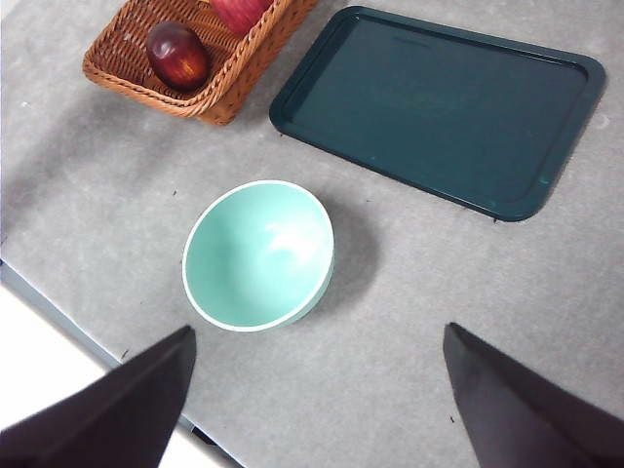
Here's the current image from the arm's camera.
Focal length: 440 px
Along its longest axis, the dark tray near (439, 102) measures 27.1 centimetres.
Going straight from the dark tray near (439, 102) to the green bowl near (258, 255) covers 21.1 centimetres.
